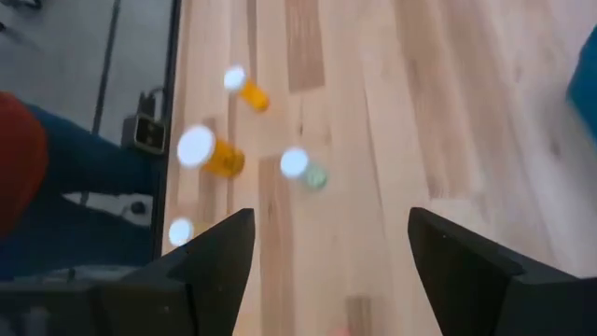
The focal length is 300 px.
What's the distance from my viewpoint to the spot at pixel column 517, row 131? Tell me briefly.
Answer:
26.3 centimetres or so.
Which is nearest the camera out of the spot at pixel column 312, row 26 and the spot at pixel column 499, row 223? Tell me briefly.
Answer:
The spot at pixel column 499, row 223.
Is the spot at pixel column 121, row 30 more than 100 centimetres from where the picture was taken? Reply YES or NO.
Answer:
YES.
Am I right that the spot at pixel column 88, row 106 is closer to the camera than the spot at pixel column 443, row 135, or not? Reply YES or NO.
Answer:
NO.
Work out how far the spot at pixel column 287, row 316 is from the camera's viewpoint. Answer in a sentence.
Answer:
I'd say 29.7 centimetres.
